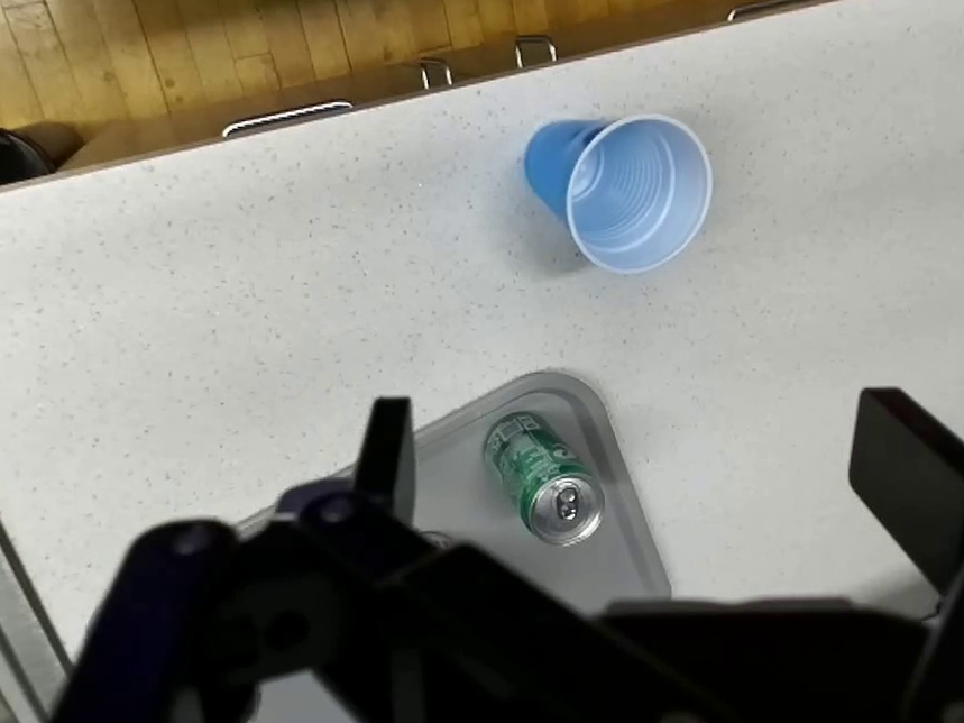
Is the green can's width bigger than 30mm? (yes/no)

yes

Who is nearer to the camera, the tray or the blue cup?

Pretty sure it's the blue cup.

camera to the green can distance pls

The depth is 533mm.

